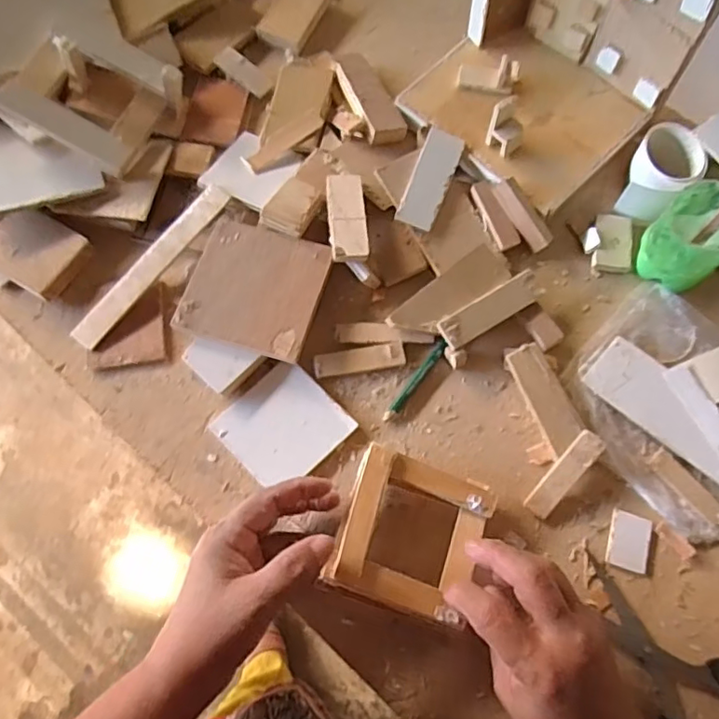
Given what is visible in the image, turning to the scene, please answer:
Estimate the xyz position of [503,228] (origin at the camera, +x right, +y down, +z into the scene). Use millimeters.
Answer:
(117, -107, 475)

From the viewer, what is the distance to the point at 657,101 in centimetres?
48.1

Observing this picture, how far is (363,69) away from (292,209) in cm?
16.5

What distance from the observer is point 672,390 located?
43.7cm

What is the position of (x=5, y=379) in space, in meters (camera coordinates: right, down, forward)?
(-0.795, 0.045, 1.306)

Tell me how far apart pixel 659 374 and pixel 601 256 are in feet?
0.350

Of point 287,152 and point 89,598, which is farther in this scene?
point 89,598

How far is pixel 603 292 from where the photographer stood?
47.6cm

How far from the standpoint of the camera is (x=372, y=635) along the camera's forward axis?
0.397 meters

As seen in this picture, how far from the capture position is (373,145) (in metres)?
0.502

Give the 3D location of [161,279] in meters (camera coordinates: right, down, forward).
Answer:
(-0.162, -0.065, 0.475)

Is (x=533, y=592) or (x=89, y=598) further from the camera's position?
(x=89, y=598)

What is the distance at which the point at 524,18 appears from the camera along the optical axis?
0.519m

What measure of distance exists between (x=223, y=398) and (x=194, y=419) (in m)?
0.029

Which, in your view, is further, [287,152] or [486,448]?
[287,152]

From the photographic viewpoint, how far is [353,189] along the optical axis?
0.466 metres

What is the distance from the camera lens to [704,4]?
1.313 feet

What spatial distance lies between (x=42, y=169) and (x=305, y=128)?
21.9cm

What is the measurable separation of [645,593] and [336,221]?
0.349 m

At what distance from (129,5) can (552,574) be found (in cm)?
57.6

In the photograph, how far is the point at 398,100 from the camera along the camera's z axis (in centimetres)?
51.1

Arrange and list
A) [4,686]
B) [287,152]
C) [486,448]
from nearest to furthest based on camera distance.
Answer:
[486,448] < [287,152] < [4,686]

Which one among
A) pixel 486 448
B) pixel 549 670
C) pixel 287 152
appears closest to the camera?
pixel 549 670
